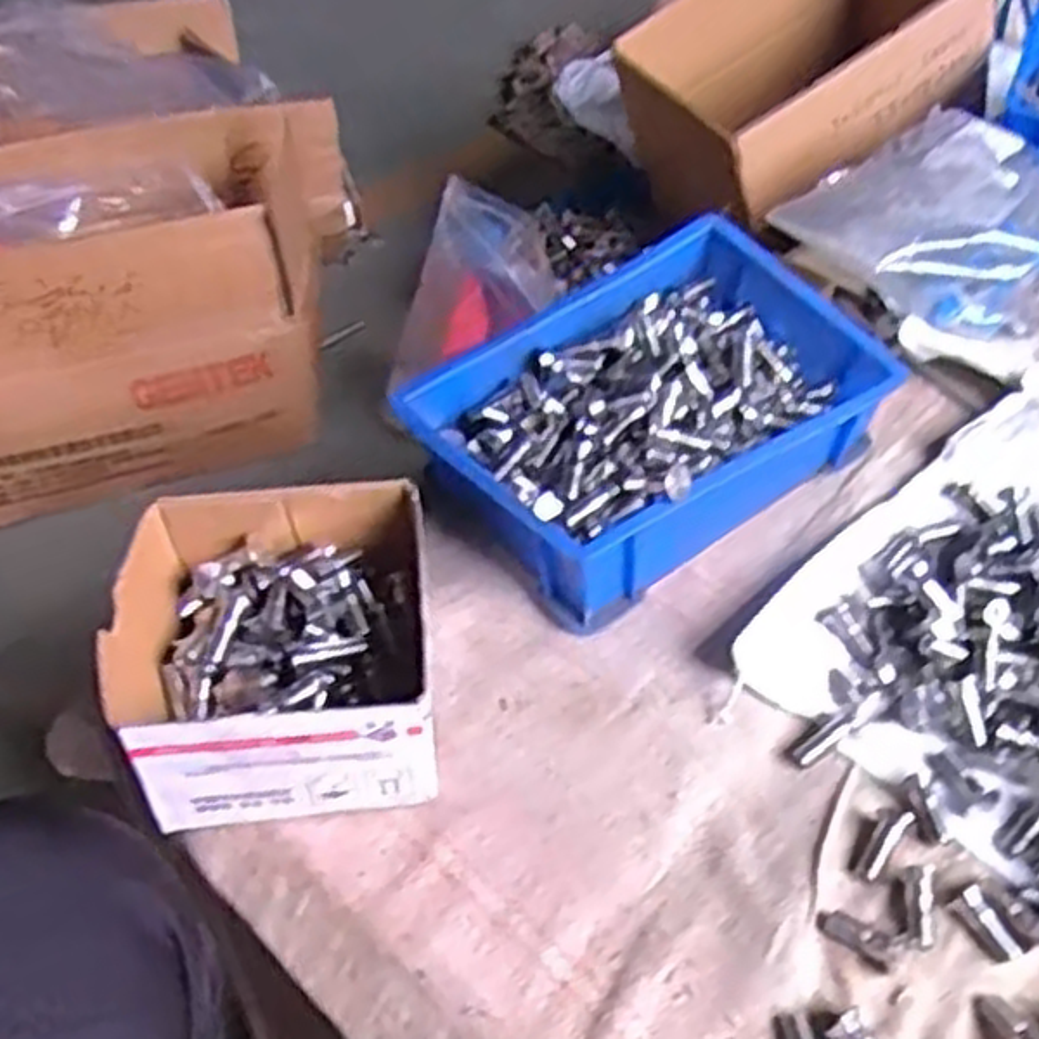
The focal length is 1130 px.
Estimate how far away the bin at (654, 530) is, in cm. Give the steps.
Edges: (478, 522), (821, 295)
Physical size ≈ 24.9 cm
Size in pixels = √((821 - 478)² + (522 - 295)²) = 411 px
Depth = focal length · physical size / size in pixels = 1130 · 24.9 / 411 = 68.5 cm
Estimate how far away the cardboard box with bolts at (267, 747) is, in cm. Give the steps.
Edges: (267, 489), (267, 822)
Physical size ≈ 16.4 cm
Size in pixels = 822 - 489 = 333 px
Depth = focal length · physical size / size in pixels = 1130 · 16.4 / 333 = 55.7 cm
